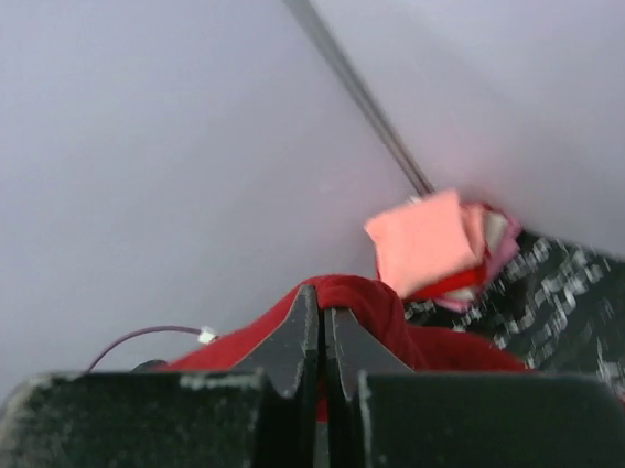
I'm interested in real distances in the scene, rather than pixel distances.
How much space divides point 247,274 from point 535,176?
587 mm

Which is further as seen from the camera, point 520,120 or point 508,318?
point 508,318

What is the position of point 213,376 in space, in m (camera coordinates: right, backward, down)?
(-0.008, -0.035, 0.011)

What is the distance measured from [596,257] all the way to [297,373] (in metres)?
0.836

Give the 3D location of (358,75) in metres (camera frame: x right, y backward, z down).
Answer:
(0.096, -0.884, -0.326)

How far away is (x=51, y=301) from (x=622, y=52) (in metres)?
0.919

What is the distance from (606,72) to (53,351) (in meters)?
0.964

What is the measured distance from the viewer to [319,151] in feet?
3.030

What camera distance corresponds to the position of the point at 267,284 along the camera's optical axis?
954 millimetres

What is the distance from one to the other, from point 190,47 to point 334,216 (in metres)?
0.447

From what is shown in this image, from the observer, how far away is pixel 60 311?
0.791 metres

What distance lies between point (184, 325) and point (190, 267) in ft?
0.416

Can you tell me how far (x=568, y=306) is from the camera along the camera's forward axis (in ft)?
2.329

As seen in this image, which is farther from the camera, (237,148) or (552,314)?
(237,148)

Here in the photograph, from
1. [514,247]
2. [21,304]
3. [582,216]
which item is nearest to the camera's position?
[582,216]

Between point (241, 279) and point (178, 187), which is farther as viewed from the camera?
point (241, 279)

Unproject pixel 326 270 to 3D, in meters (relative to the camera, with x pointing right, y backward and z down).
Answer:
(0.034, -1.009, 0.085)

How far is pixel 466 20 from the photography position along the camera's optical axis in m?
0.562

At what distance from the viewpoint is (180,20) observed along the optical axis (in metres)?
0.751

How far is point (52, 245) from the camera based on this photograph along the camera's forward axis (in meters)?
0.759

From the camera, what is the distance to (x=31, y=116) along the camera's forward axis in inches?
27.51

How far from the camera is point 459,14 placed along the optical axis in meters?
0.563

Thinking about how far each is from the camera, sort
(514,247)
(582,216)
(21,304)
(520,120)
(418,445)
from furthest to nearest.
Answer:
(514,247) → (21,304) → (582,216) → (520,120) → (418,445)
